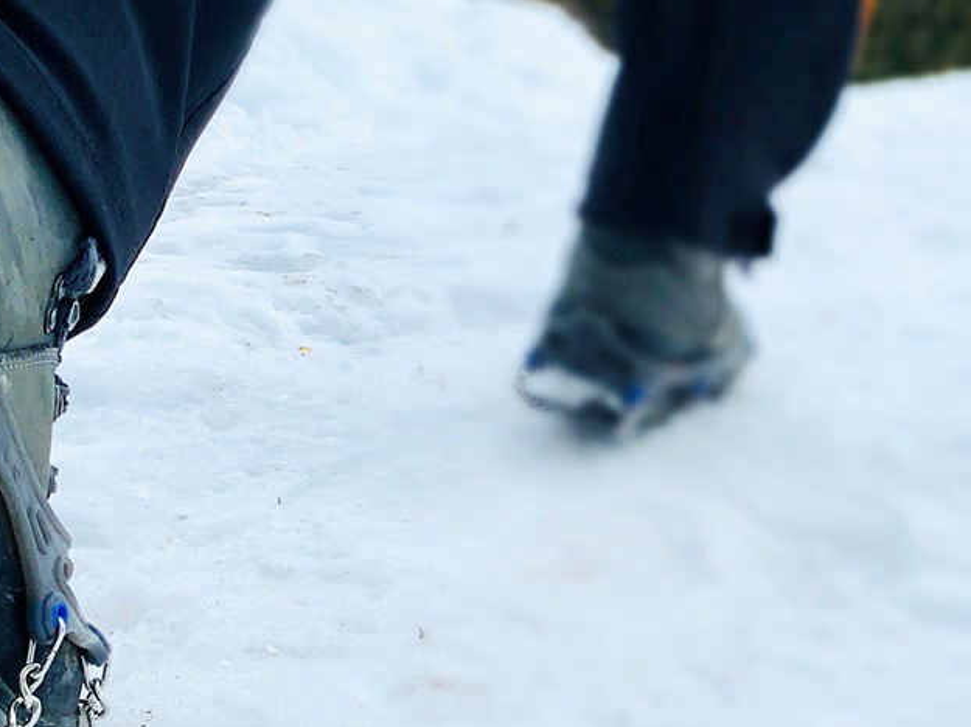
the second hiking boot located at 636,333, width
1) 9.2 inches 2) 1.2 inches 3) 4.7 inches 4) 2.4 inches

3) 4.7 inches

